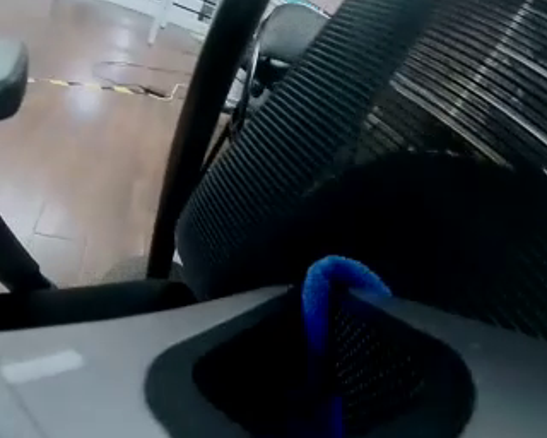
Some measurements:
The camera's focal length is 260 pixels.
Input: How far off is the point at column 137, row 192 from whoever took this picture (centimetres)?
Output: 93.3
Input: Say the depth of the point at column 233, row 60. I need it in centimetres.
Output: 25.1
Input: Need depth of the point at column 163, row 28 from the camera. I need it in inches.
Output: 88.8
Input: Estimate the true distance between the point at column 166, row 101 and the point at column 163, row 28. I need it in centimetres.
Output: 168.6
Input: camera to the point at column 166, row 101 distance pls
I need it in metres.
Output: 1.389
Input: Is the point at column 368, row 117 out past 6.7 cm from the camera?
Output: Yep.
